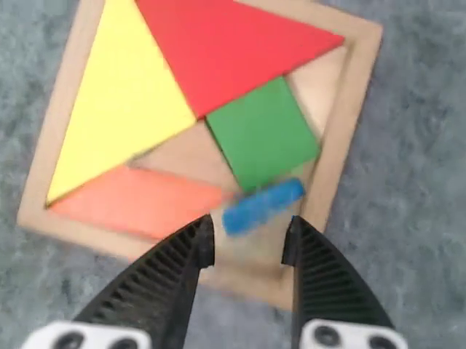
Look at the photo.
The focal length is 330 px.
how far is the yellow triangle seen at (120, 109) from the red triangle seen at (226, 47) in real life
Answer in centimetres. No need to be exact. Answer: 5 centimetres
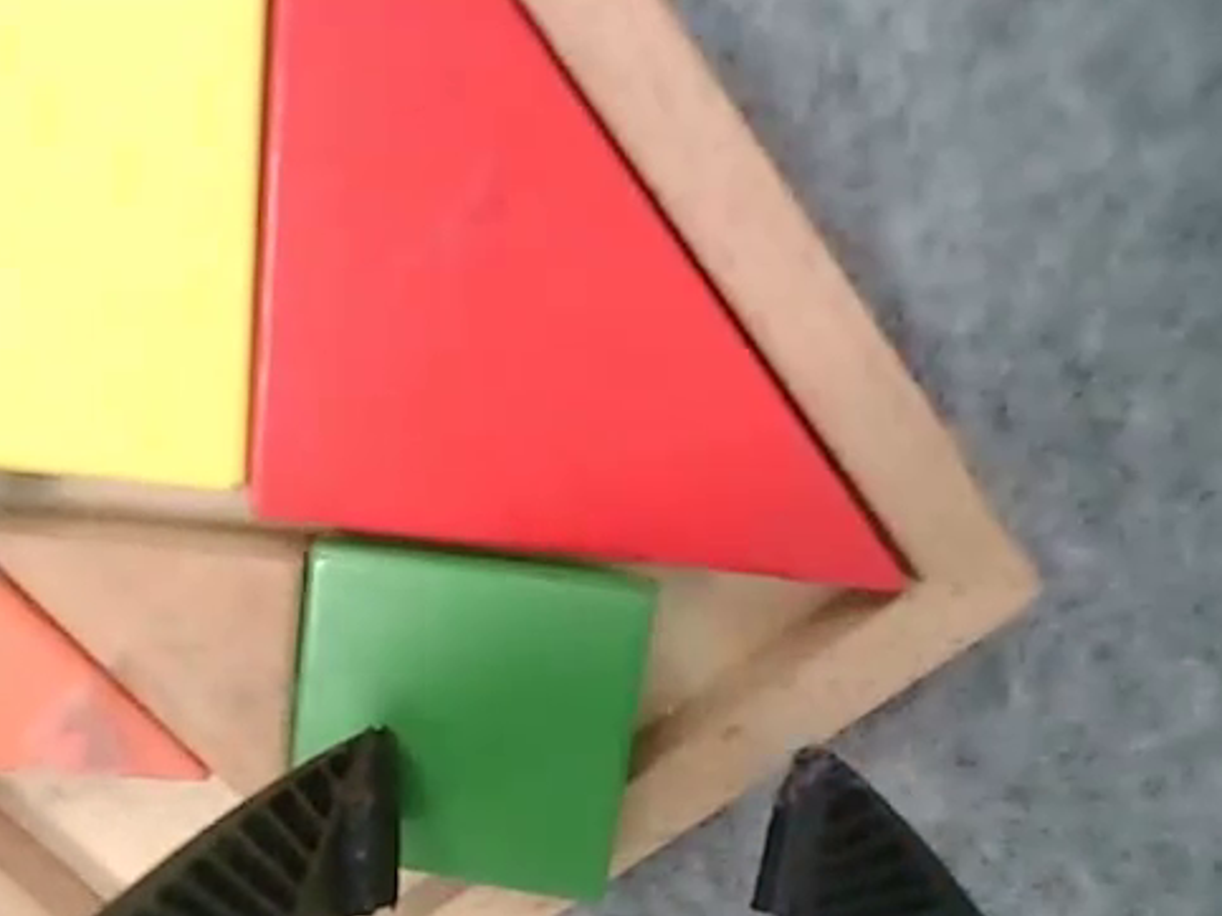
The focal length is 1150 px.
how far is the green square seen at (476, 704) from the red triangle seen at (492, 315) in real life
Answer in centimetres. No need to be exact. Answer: 4 centimetres
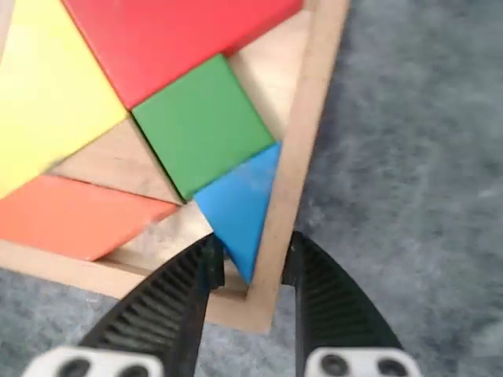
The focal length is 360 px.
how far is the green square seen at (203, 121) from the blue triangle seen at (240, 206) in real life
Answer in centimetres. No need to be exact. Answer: 4 centimetres
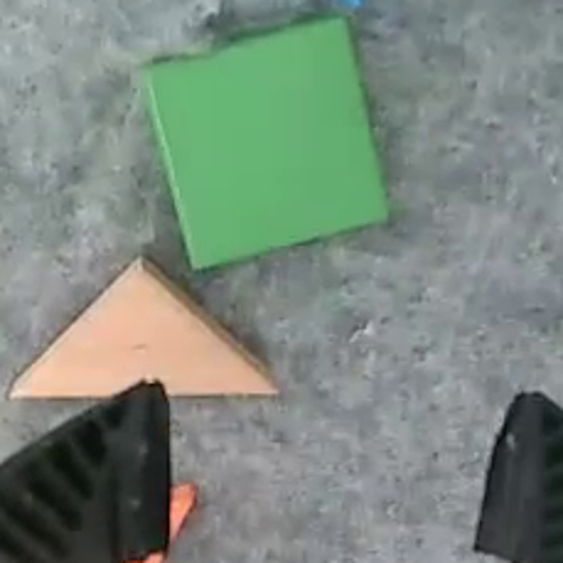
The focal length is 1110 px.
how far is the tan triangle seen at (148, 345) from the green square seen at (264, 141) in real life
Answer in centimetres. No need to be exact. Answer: 4 centimetres
